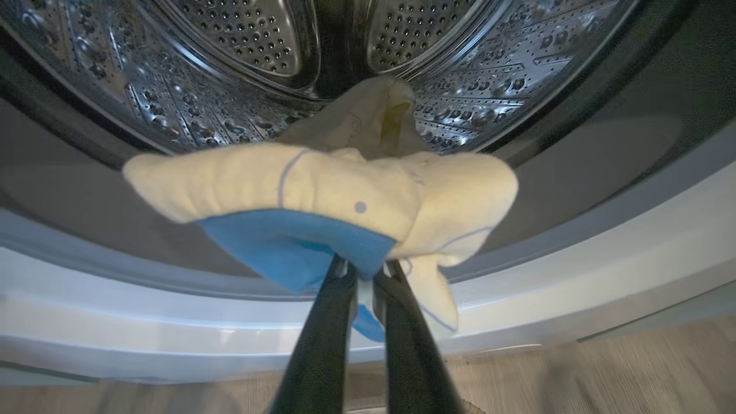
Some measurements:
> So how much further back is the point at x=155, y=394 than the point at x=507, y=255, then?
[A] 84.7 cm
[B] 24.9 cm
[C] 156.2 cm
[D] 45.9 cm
[B] 24.9 cm
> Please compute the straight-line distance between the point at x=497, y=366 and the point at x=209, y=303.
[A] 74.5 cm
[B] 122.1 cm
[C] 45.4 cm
[C] 45.4 cm
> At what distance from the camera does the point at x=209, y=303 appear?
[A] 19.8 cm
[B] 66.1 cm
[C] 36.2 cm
[A] 19.8 cm
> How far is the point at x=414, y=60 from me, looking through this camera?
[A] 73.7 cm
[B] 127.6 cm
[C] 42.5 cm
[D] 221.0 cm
[C] 42.5 cm
